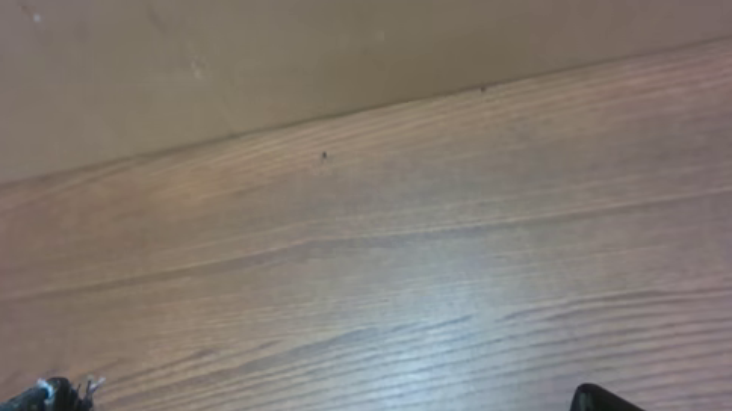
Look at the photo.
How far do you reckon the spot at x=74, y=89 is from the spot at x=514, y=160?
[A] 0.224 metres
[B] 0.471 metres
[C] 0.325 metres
B
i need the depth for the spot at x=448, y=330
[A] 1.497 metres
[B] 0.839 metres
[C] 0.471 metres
C
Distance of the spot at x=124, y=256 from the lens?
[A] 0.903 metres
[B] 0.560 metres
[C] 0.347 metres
B
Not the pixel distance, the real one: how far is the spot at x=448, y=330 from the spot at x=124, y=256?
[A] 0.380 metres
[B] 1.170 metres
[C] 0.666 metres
A
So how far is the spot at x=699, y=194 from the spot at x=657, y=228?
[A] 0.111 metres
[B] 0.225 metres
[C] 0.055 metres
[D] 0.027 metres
C
